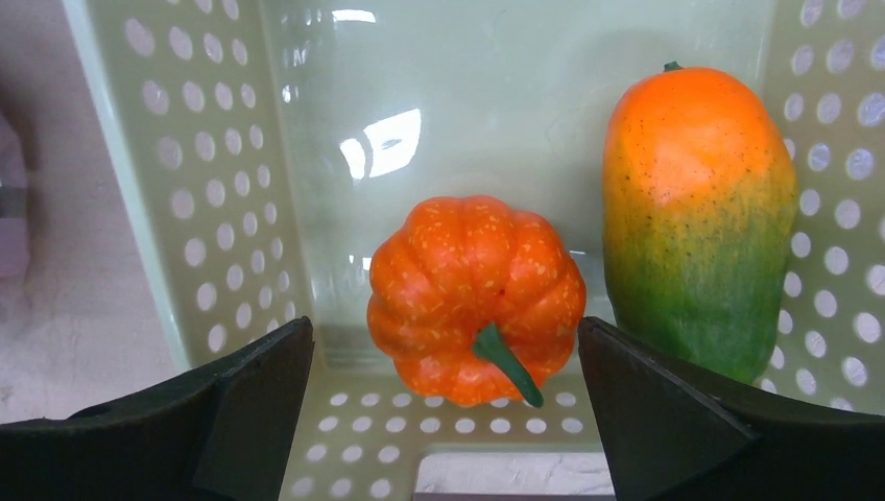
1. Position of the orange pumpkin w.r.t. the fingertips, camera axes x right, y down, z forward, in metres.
(0.010, -0.012, 0.002)
